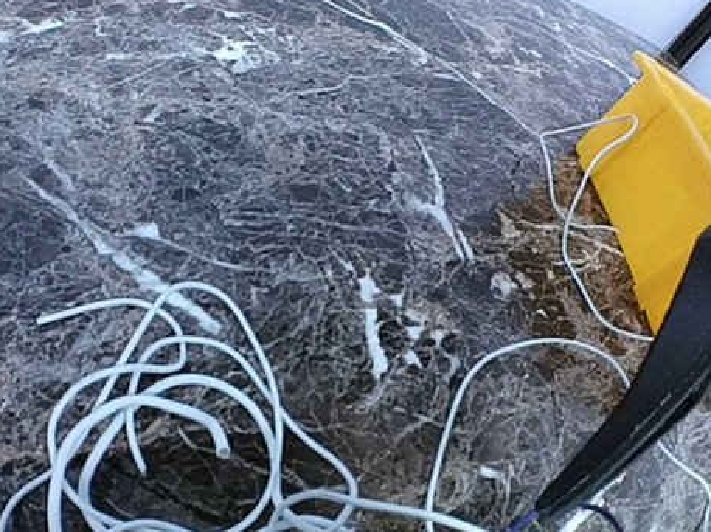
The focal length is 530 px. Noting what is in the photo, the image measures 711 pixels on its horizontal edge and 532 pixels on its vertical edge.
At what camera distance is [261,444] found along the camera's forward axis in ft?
0.473

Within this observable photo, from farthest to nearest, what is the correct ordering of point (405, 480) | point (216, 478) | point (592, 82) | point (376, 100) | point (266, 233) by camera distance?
point (592, 82), point (376, 100), point (266, 233), point (405, 480), point (216, 478)

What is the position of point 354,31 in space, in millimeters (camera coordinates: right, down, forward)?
(2, -134, 286)

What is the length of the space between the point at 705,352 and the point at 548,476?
10.0 centimetres

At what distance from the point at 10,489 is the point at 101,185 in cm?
10.4

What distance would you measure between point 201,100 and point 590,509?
227 millimetres

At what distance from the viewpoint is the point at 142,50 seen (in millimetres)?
209

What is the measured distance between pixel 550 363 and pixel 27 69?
24.8cm

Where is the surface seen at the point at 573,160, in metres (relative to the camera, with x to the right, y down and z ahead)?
(0.138, -0.066, 0.313)

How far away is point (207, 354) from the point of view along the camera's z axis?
0.499 feet

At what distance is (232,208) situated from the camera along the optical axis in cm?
18.4

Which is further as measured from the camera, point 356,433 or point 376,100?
point 376,100

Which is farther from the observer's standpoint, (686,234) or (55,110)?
(686,234)

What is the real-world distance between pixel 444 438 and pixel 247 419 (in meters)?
0.066

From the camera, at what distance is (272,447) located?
5.70 inches

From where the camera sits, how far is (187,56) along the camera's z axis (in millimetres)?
218

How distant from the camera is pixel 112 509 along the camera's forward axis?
0.117m

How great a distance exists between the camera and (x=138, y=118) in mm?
188

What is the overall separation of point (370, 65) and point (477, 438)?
194mm

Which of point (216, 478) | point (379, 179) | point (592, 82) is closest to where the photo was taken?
point (216, 478)

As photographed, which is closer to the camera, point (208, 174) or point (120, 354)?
point (120, 354)

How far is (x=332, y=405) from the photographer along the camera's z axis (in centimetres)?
16.1

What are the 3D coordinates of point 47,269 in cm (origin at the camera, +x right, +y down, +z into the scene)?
(-9.3, 0.0, 14.3)
